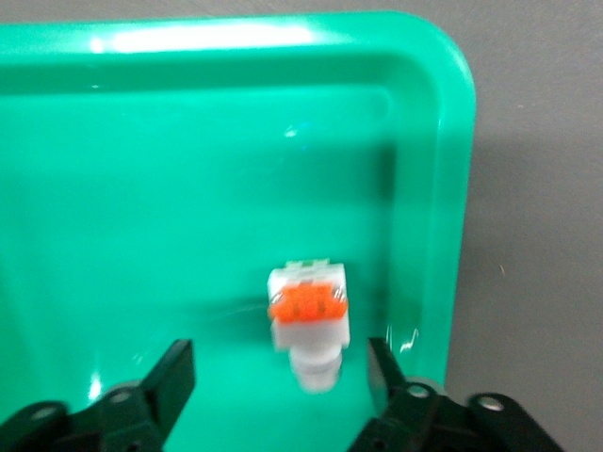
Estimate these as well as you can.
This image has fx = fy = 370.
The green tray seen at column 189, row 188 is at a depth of 0.18 m.
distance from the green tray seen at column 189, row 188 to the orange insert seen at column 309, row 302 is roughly 0.08 m
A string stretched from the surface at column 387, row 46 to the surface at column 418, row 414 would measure 0.12 m.
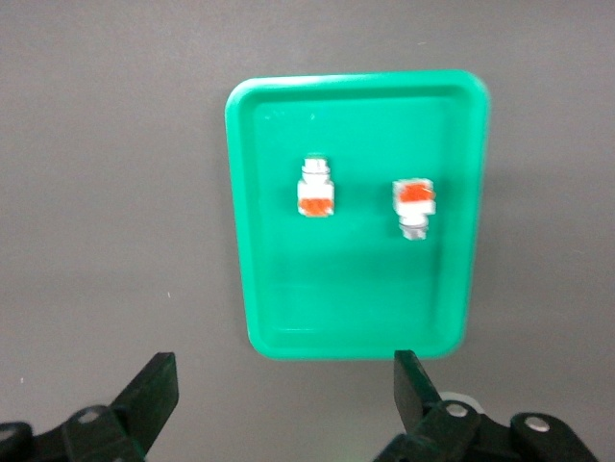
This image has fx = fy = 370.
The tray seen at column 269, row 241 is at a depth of 0.45 m.
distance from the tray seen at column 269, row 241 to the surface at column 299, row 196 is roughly 0.08 m
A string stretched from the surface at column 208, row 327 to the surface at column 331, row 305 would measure 0.17 m.
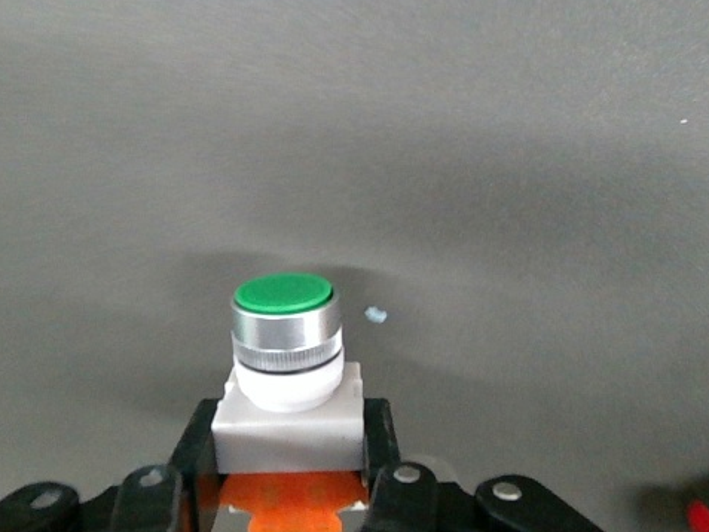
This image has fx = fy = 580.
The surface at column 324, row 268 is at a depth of 0.18 m.
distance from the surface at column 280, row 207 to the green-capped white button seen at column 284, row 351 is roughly 0.05 m
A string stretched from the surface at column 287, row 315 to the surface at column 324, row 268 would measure 0.05 m.
